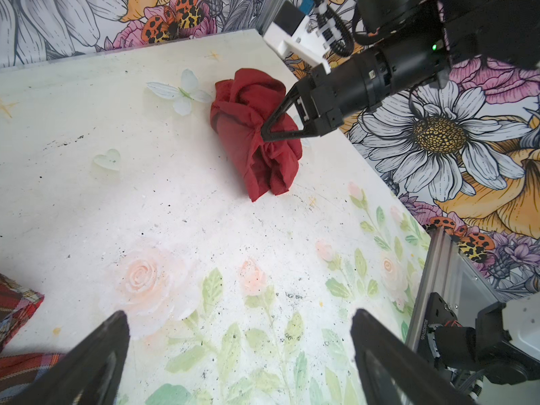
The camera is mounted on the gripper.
> Depth estimate for the spot at <336, 380>, please.
a: 22 inches
b: 36 inches
c: 14 inches
d: 58 inches
c
> What depth does the camera see the spot at <381, 207> at?
a: 48 inches
b: 23 inches
c: 210 inches
d: 101 inches
b
> Given the spot at <190, 89> and the spot at <373, 68>, return the one closer to the camera.
a: the spot at <373, 68>
b: the spot at <190, 89>
a
